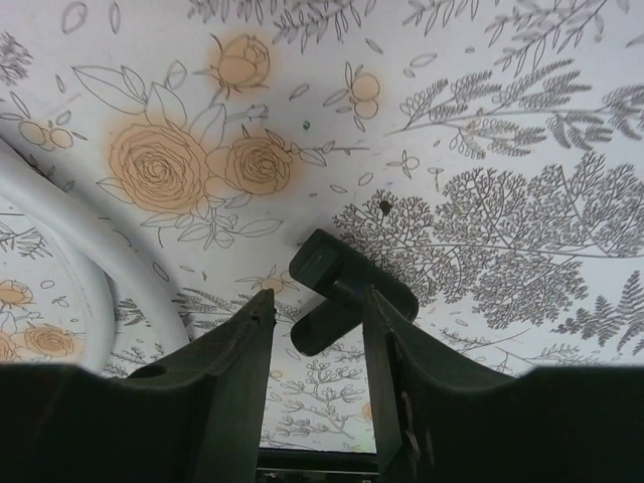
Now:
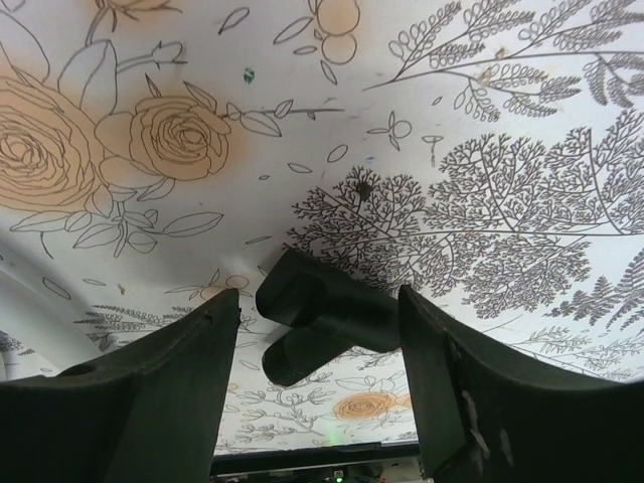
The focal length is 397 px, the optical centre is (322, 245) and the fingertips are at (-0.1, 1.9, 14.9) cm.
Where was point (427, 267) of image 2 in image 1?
[439, 274]
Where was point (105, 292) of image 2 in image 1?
[193, 277]
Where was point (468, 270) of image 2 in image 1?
[475, 280]
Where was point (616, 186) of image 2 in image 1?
[594, 213]
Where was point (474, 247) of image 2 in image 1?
[477, 259]
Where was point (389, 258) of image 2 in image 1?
[407, 264]
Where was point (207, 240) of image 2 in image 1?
[269, 241]
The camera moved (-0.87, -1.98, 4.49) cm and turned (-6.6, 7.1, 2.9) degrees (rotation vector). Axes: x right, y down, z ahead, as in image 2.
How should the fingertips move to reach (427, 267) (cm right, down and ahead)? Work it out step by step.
Match in image 1: (439, 274)
Lens distortion: small
Without the rotation = (439, 274) rotated by (6.6, -7.1, -2.9) degrees = (387, 223)
Shift in y = 223 - 267 = -44 px
Pixels from centre = 223 - 245 = -22 px
Depth = (focal length × move down - pixels from centre × move ahead) / shift = (397 × (-1.98) - (-22) × 4.49) / (-44) = (-786.06 - (-98.78)) / (-44) = -687.28 / (-44) = 15.6 cm
Right of the camera = (x - centre x) × depth / focal length = (427 - 322) × 15.6 / 397 = 4.1 cm
Down from the camera = (y - centre y) × depth / focal length = (267 - 245) × 15.6 / 397 = 0.9 cm
From the fingertips = (right, down, depth) - fingertips = (4.1, 0.9, 15.6) - (-0.1, 1.9, 14.9) = (4.2, -1.0, 0.7) cm
Between the fingers? maybe
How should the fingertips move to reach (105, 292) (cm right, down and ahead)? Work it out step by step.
Match in image 1: (193, 277)
Lens distortion: small
Without the rotation = (193, 277) rotated by (6.6, -7.1, -2.9) degrees = (137, 240)
Shift in y = 240 - 292 = -52 px
Pixels from centre = 240 - 245 = -5 px
Depth = (focal length × move down - pixels from centre × move ahead) / shift = (397 × (-1.98) - (-5) × 4.49) / (-52) = (-786.06 - (-22.45)) / (-52) = -763.61 / (-52) = 14.7 cm
Right of the camera = (x - centre x) × depth / focal length = (105 - 322) × 14.7 / 397 = -8.0 cm
Down from the camera = (y - centre y) × depth / focal length = (292 - 245) × 14.7 / 397 = 1.7 cm
From the fingertips = (right, down, depth) - fingertips = (-8.0, 1.7, 14.7) - (-0.1, 1.9, 14.9) = (-7.9, -0.2, -0.2) cm
Between the fingers? no
